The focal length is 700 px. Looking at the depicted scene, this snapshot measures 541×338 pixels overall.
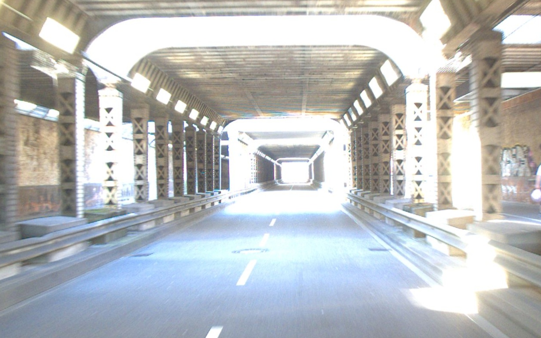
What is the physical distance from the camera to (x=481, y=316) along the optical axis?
25.5 feet

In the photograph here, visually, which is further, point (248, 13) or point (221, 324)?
point (248, 13)

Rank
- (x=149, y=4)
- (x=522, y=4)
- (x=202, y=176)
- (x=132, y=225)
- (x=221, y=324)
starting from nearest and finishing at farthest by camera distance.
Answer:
(x=221, y=324) < (x=522, y=4) < (x=149, y=4) < (x=132, y=225) < (x=202, y=176)

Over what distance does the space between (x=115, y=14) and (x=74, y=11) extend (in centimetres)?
93

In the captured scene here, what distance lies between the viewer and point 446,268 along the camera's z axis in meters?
10.2

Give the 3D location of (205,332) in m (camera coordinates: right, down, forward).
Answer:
(-0.65, 1.57, 7.06)

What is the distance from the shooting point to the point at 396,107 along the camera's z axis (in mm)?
20845

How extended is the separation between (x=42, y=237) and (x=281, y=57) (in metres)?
9.93

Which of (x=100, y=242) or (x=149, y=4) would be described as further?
(x=100, y=242)

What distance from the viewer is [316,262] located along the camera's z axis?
41.5 ft

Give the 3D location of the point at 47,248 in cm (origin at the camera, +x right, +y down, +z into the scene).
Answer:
(-362, 124, 1165)

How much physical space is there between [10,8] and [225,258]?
567 cm

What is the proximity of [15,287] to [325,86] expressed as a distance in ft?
61.9

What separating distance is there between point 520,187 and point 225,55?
579 inches

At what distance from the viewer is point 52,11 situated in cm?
1304

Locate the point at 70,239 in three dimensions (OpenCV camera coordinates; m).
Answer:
(-3.60, 1.22, 12.86)

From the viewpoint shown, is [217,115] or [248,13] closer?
[248,13]

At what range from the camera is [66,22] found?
13.2 metres

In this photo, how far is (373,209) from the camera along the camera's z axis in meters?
25.1

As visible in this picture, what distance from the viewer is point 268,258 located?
44.2 feet

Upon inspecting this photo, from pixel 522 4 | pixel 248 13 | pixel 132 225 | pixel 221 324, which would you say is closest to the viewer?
pixel 221 324

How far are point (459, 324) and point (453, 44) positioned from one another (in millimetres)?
7439

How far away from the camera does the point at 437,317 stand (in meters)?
7.63
